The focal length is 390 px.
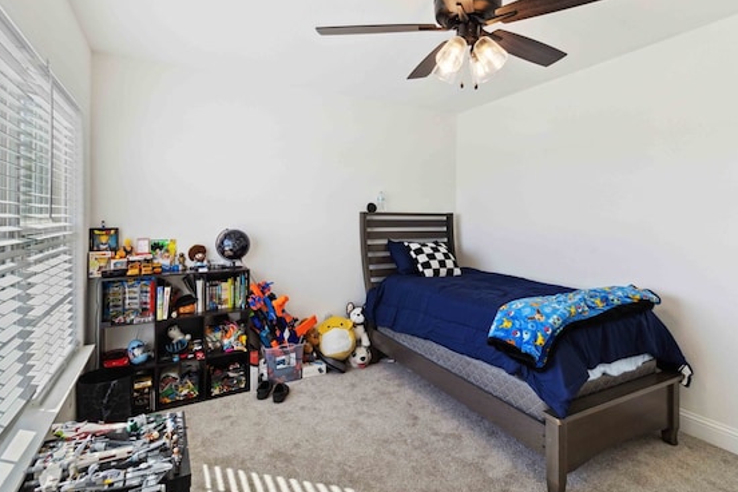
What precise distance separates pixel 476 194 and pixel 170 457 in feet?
11.3

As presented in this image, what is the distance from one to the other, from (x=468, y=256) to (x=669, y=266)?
6.46 feet

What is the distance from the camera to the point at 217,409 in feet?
8.91

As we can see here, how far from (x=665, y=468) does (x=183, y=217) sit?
3.47 m

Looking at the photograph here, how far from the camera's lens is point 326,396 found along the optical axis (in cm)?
288

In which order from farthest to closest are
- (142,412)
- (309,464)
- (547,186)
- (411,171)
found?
1. (411,171)
2. (547,186)
3. (142,412)
4. (309,464)

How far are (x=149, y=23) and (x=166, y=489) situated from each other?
2.48 m

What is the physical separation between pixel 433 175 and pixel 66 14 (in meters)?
3.16

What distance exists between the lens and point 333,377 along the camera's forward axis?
10.5 ft

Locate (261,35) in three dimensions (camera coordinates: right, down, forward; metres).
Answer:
(-0.69, -1.36, 2.47)

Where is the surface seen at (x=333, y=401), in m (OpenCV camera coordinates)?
(-0.24, 1.10, 2.79)

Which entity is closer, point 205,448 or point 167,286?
point 205,448

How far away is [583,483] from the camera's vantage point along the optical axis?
1914mm

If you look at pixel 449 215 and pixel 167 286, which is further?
pixel 449 215

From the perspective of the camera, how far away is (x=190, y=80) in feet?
10.1

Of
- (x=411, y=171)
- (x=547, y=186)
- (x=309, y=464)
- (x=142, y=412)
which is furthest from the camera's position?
(x=411, y=171)

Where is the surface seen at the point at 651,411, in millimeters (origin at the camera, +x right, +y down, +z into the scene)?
(1562, 907, 2097)

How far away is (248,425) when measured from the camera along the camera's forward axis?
8.21 ft

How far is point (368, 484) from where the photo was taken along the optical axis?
1.94 meters

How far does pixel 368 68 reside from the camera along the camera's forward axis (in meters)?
2.97

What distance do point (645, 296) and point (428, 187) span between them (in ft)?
7.79

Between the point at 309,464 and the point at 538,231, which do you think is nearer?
the point at 309,464

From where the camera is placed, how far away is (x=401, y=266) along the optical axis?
3572 millimetres
